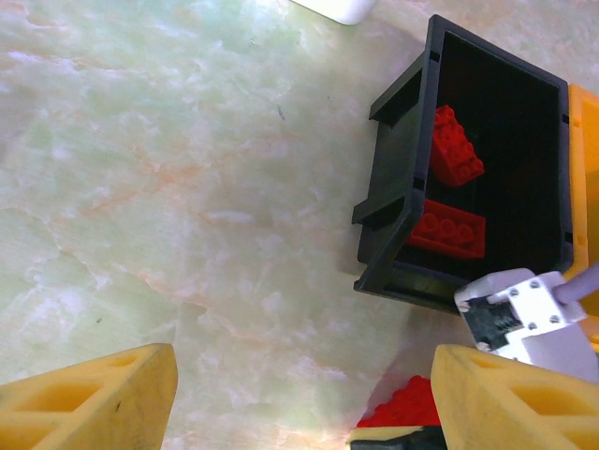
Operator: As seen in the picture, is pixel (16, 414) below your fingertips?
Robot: Yes.
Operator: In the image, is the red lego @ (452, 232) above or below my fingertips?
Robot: The red lego @ (452, 232) appears above the fingertips in the image.
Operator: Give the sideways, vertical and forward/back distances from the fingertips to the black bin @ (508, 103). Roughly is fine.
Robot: Shift 158 mm right, 16 mm up and 230 mm forward.
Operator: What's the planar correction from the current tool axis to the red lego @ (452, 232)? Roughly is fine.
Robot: To center the red lego @ (452, 232) on the tool axis, the gripper moves 108 mm right and 64 mm down.
